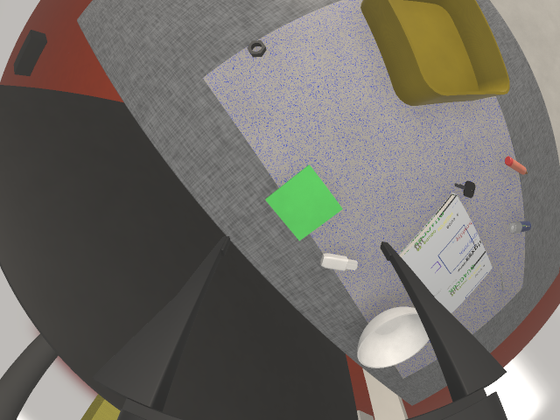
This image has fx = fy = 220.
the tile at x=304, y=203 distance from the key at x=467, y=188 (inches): 9.8
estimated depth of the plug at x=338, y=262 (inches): 10.4
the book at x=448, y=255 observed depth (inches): 10.1
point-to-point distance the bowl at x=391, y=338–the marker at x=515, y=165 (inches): 14.6
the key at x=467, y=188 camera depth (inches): 9.3
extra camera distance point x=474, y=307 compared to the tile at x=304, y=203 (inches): 1.6
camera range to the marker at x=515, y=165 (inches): 8.1
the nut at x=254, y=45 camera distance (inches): 8.3
